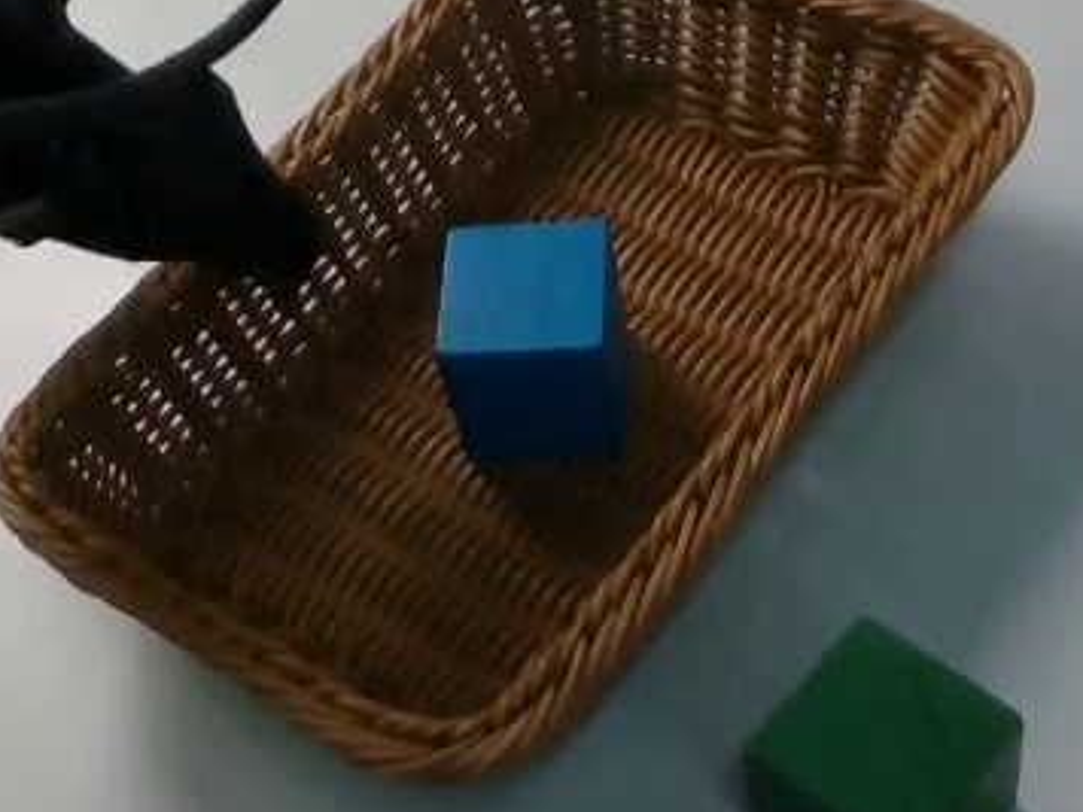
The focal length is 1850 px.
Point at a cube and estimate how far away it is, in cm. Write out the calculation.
Pixel: (530, 333)
Edges: (524, 223), (537, 460)
Size in the image = √((537 - 524)² + (460 - 223)²) = 237 px
Physical size ≈ 7.1 cm
Depth = focal length × physical size / size in the image = 1850 × 7.1 / 237 = 55.4 cm
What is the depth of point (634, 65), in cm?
65.1
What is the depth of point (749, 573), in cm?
55.0
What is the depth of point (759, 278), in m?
0.599
